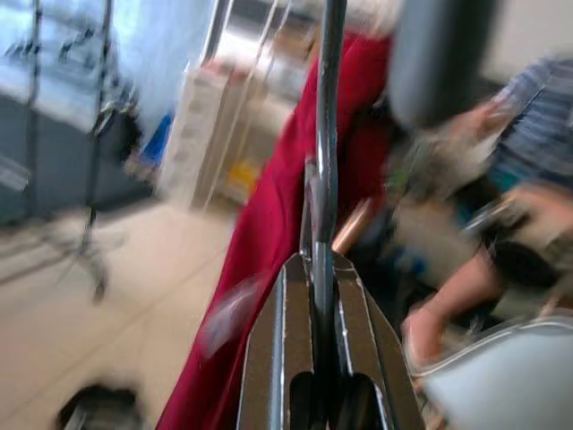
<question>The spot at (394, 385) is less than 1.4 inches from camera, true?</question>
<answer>no</answer>
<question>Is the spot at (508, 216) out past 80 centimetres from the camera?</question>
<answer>no</answer>
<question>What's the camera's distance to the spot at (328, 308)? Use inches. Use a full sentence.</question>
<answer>The depth of the spot at (328, 308) is 3.0 inches.</answer>
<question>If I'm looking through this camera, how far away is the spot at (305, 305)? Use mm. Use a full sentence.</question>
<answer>Seen from the camera, the spot at (305, 305) lies at a depth of 76 millimetres.</answer>
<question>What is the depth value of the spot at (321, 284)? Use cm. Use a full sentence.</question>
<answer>The distance from the camera to the spot at (321, 284) is 8.0 centimetres.</answer>
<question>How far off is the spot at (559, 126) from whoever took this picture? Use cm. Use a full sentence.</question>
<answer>The spot at (559, 126) lies at roughly 91.0 centimetres from the camera.</answer>
